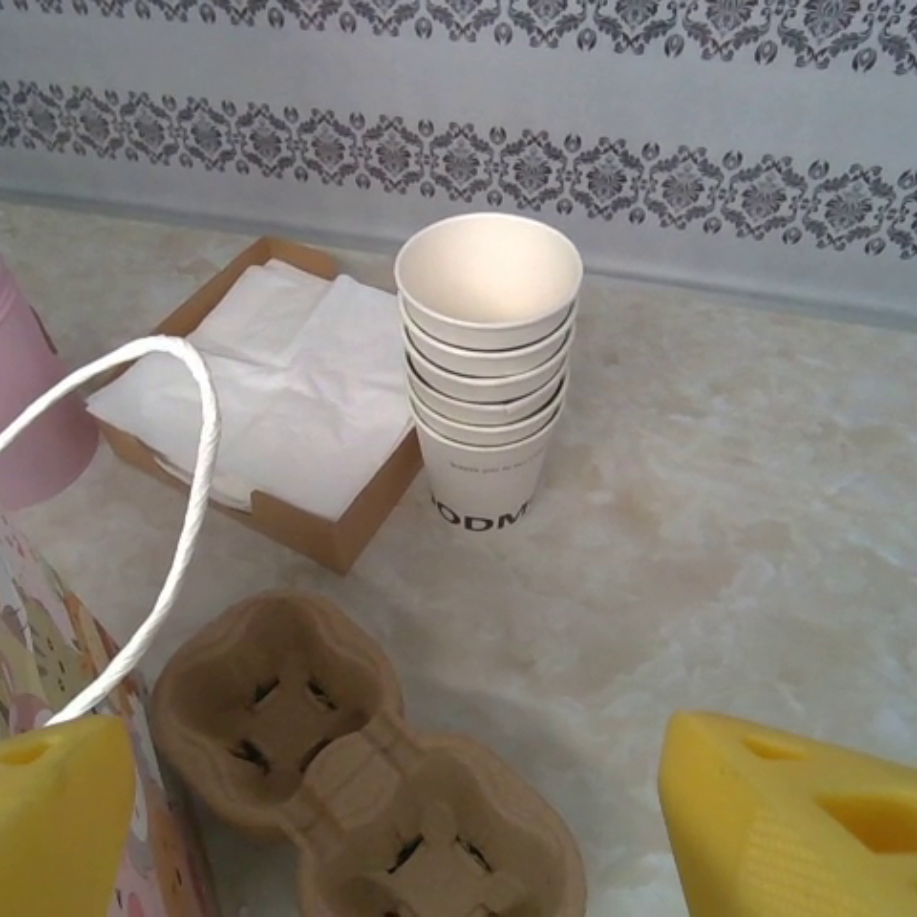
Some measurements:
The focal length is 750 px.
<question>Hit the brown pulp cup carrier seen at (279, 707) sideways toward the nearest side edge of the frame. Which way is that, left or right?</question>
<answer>left</answer>
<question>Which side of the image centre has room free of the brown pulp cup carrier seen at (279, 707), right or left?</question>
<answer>right</answer>
